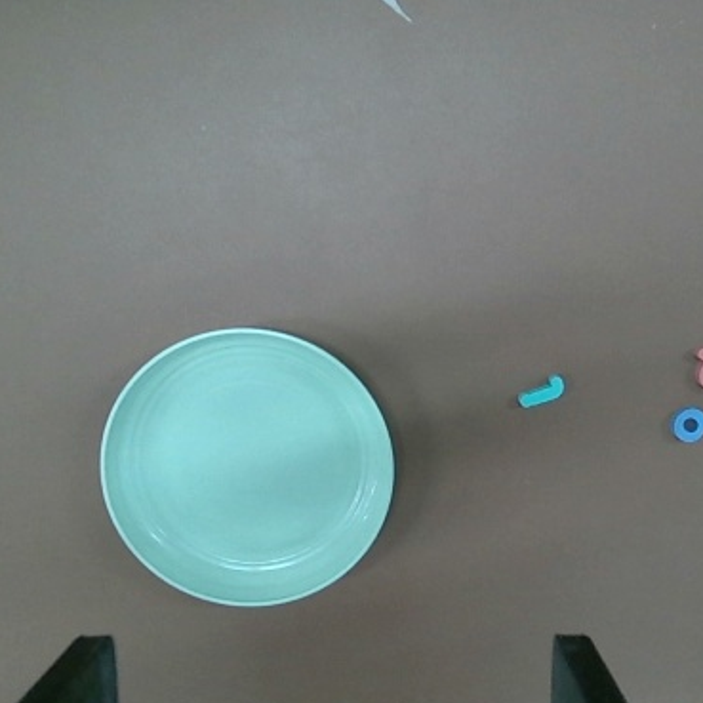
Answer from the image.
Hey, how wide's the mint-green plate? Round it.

20cm.

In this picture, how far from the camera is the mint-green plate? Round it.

52cm.

